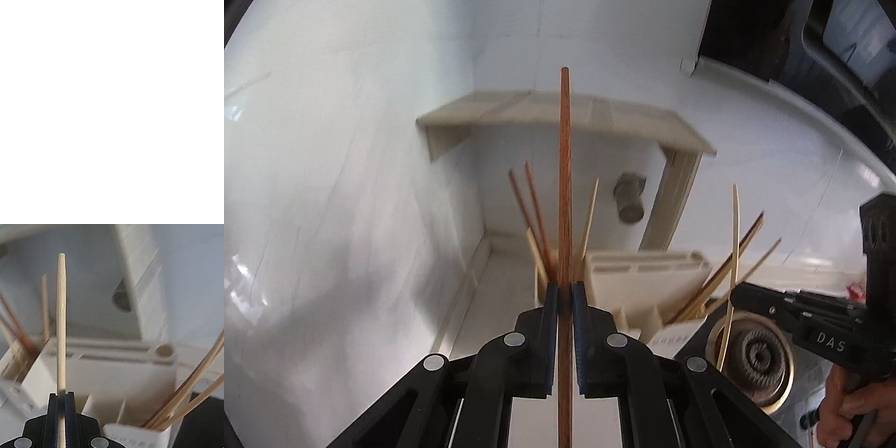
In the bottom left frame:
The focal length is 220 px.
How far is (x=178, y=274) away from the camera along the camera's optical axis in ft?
0.985

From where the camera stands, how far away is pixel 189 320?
0.348 m

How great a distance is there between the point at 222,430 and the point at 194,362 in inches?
5.53

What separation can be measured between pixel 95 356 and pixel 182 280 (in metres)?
0.177

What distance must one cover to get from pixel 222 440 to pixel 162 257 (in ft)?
0.915

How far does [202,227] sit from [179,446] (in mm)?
298

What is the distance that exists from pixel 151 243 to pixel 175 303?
0.340 feet

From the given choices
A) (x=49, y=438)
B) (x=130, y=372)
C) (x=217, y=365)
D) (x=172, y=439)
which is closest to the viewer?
(x=49, y=438)

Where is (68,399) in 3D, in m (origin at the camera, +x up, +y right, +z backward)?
(-0.033, -0.022, -0.107)

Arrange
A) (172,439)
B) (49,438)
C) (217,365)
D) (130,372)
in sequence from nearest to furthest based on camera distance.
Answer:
(49,438) → (130,372) → (172,439) → (217,365)

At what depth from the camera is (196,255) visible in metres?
0.266

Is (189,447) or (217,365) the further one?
(217,365)

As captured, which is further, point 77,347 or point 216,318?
point 216,318

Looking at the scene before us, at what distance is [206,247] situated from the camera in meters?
0.252

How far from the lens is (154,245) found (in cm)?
28.3

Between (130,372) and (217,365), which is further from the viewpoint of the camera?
(217,365)

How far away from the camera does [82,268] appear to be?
36.2 cm

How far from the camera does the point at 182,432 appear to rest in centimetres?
30.1

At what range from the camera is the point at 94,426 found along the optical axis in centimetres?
9.2

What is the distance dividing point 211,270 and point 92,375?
212 millimetres

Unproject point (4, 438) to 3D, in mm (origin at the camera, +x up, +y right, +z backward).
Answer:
(-183, -185, -323)

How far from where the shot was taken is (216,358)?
0.365 meters

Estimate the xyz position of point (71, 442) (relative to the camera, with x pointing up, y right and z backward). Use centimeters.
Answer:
(-4.2, -1.5, -7.9)
